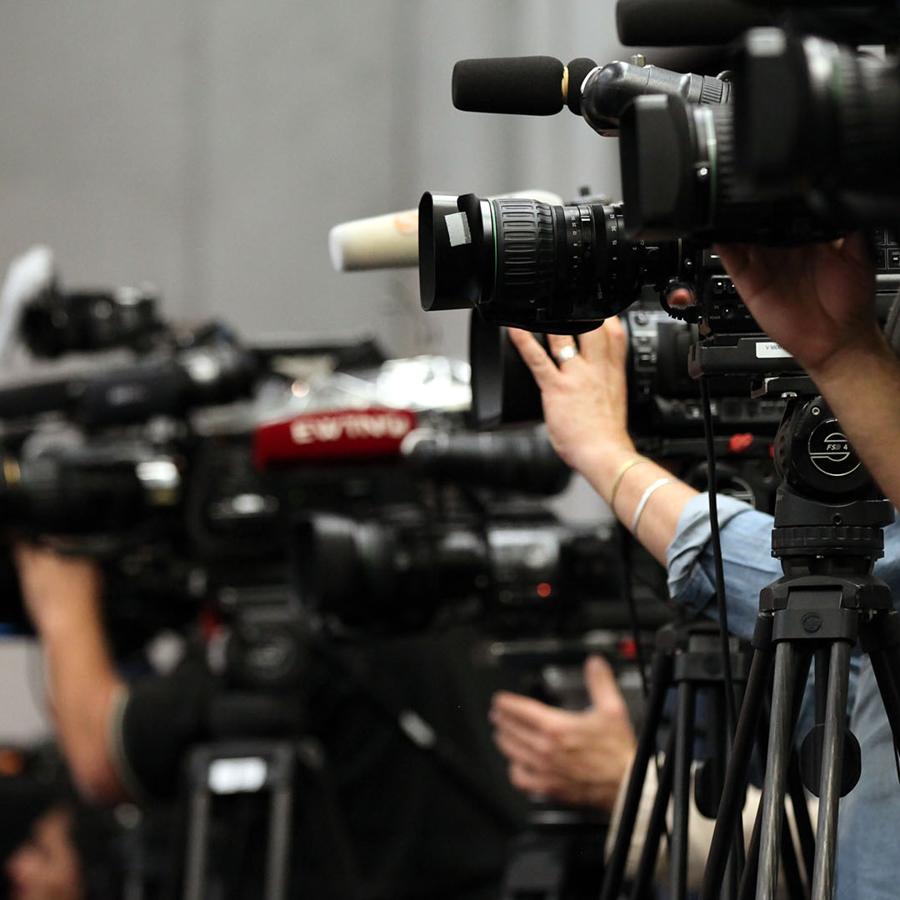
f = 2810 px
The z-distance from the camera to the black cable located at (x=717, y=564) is 7.8 ft.
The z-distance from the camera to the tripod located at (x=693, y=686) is 8.6 ft.
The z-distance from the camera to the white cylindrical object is 9.3 ft.
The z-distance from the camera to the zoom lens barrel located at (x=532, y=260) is 7.7 ft.
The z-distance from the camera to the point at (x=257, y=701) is 13.9 ft.
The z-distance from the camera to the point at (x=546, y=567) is 11.8 ft.
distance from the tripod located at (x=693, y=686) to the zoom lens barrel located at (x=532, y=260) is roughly 1.6 ft
